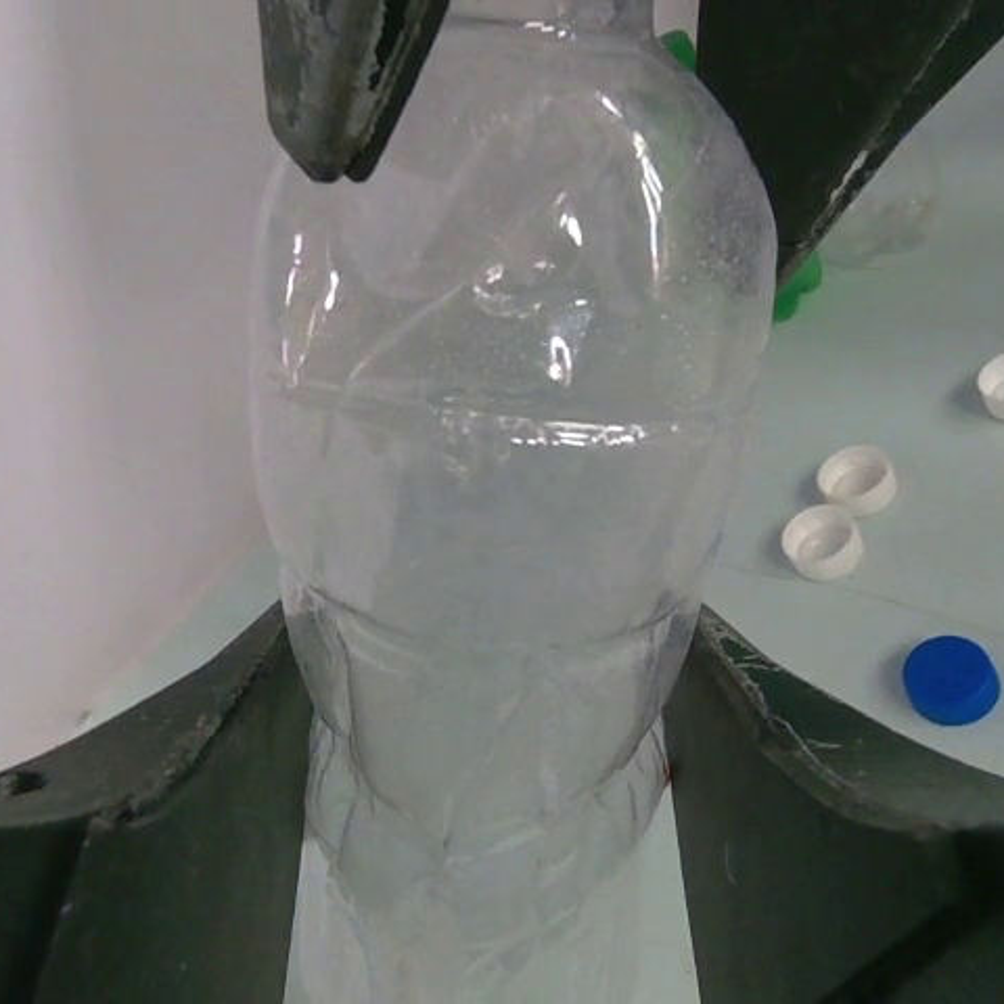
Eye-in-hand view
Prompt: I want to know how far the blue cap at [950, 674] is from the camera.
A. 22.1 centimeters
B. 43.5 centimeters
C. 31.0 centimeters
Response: C

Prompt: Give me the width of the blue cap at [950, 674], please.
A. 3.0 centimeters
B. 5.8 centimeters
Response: A

